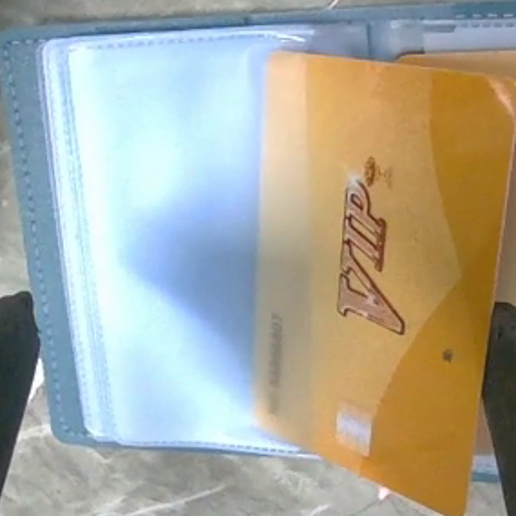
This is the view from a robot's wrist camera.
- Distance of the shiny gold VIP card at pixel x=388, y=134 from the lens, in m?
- 0.146 meters.
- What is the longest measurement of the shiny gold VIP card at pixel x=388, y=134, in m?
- Approximately 0.084 meters.
